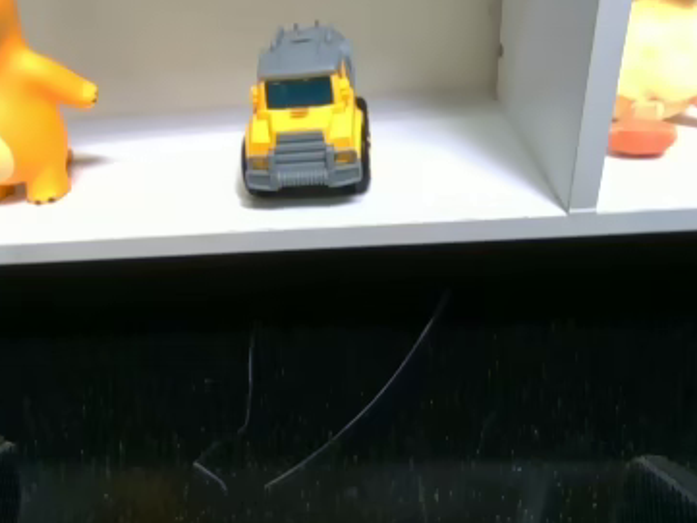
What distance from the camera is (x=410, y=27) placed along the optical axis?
0.448 meters

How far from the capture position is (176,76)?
18.20 inches

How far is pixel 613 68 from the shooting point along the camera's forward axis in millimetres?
268

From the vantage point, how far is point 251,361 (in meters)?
0.358

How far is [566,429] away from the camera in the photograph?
0.306 meters

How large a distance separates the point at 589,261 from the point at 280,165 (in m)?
0.235

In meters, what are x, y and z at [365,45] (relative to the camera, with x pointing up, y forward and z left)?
(0.153, 0.453, -0.011)

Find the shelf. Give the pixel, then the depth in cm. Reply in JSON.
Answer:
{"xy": [165, 217], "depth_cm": 32.1}

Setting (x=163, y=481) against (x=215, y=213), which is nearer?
(x=163, y=481)

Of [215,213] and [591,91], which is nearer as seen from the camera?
[591,91]

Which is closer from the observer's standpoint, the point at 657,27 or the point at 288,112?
the point at 288,112

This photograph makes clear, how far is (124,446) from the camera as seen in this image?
0.304m

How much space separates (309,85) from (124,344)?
7.72 inches

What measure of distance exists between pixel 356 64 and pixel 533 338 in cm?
23.1

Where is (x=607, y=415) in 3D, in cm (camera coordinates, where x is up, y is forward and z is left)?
(-7.6, 31.3, -12.5)

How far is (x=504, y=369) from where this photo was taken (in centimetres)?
34.4

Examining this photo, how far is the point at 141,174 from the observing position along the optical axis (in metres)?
0.374

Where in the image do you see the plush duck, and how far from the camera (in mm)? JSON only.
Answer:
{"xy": [663, 62], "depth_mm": 360}

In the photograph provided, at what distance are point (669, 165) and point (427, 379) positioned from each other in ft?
0.545
